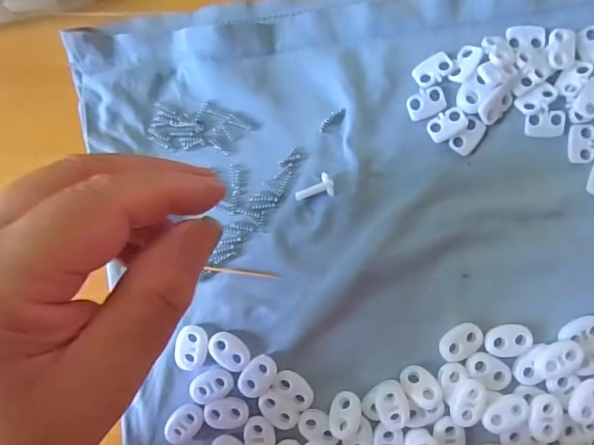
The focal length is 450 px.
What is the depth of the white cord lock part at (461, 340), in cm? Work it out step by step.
Edges: (441, 356), (481, 329)
True size ≈ 2.3 cm
Apparent size = √((481 - 441)² + (356 - 329)²) = 48 px
Depth = focal length · true size / apparent size = 450 · 2.3 / 48 = 21.6 cm
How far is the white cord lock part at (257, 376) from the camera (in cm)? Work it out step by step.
Edges: (272, 359), (243, 394)
True size ≈ 2.3 cm
Apparent size = √((272 - 243)² + (394 - 359)²) = 45 px
Depth = focal length · true size / apparent size = 450 · 2.3 / 45 = 23.0 cm
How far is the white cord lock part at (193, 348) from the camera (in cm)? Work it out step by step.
Edges: (190, 325), (190, 371)
True size ≈ 2.3 cm
Apparent size = 371 - 325 = 46 px
Depth = focal length · true size / apparent size = 450 · 2.3 / 46 = 22.5 cm
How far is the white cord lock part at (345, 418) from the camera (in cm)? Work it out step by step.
Edges: (344, 391), (344, 439)
True size ≈ 2.3 cm
Apparent size = 439 - 391 = 48 px
Depth = focal length · true size / apparent size = 450 · 2.3 / 48 = 21.6 cm
